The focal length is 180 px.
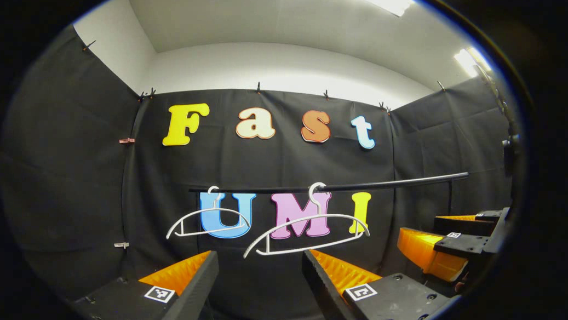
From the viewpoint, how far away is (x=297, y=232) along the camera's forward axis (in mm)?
867

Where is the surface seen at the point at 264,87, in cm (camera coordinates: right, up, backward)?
(-12.4, 59.0, -115.8)

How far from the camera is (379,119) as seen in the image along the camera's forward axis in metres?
1.284

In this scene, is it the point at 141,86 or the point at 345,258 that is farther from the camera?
the point at 141,86

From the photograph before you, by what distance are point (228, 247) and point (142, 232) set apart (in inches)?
21.52

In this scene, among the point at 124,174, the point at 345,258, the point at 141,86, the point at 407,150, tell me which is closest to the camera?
the point at 124,174

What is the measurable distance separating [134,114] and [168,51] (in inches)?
58.25

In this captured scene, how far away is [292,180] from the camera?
3.241 ft

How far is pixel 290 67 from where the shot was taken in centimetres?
158.9

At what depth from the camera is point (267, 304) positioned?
2.357ft

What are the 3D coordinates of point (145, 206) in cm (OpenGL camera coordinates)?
(-80.0, -29.7, -75.0)

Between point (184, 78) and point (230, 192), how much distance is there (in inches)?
61.46

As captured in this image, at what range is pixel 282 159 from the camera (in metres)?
1.014

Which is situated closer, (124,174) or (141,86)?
(124,174)

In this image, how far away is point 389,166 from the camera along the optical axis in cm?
114.5

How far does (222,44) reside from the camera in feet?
5.285

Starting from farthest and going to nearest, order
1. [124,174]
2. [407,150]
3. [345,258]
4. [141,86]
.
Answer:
1. [141,86]
2. [407,150]
3. [345,258]
4. [124,174]

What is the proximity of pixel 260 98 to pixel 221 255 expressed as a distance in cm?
111.8

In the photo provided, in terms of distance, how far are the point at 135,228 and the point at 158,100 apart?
3.286 feet

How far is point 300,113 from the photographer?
3.740 feet

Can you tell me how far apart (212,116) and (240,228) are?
0.765 m

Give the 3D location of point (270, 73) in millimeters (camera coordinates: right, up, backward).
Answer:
(-96, 962, -1525)

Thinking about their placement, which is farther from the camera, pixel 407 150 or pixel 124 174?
pixel 407 150
